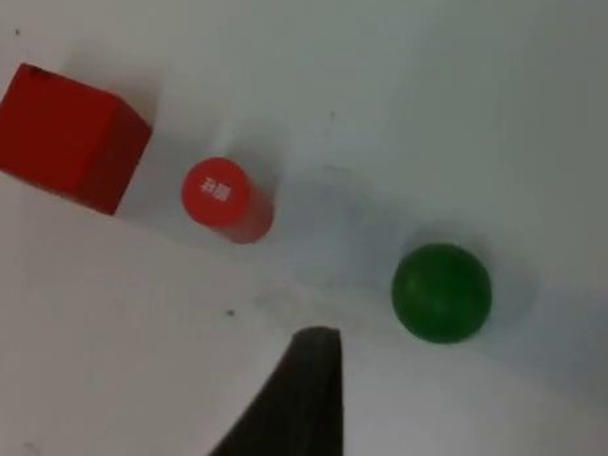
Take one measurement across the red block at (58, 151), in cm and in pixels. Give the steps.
Physical span ≈ 4.8 cm
Opposite edges: (43, 187), (88, 87)
Span in pixels = √((88 − 43)² + (187 − 87)²) = 110 px
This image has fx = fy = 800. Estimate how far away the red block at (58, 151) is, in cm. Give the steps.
Depth = focal length × physical span ÷ span in pixels = 800 × 4.8 ÷ 110 = 34.9 cm
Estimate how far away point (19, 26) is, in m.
0.42
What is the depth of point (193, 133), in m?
0.40
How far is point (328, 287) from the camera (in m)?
0.38
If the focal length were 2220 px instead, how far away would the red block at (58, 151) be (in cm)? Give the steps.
Depth = focal length × physical span ÷ span in pixels = 2220 × 4.8 ÷ 110 = 96.9 cm
